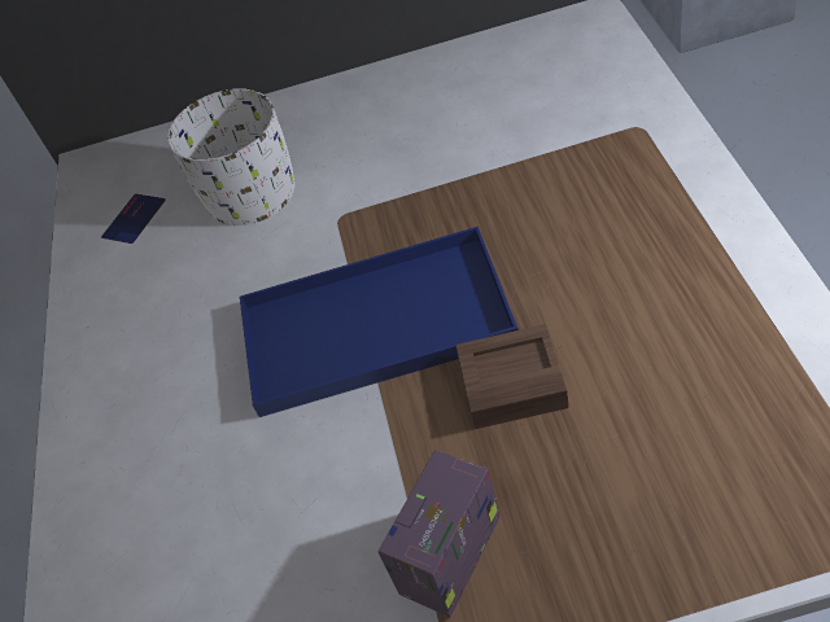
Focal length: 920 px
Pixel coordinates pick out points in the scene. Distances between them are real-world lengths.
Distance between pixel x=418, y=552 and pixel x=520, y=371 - 9.7 in
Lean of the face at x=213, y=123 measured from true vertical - 2 degrees
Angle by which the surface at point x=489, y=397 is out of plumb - 90 degrees
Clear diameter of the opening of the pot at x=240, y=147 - 5.2 in
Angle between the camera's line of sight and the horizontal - 49 degrees
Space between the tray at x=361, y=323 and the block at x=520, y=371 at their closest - 0.2 in
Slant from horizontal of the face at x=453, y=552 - 89 degrees
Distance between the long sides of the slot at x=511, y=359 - 1.5 in
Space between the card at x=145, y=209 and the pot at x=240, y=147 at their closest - 2.4 in
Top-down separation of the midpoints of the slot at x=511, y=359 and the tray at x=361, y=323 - 7.0 in
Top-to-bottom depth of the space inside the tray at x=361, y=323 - 0.8 in
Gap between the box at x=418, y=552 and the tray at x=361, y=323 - 6.2 in
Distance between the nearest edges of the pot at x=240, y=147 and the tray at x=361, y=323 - 5.5 in
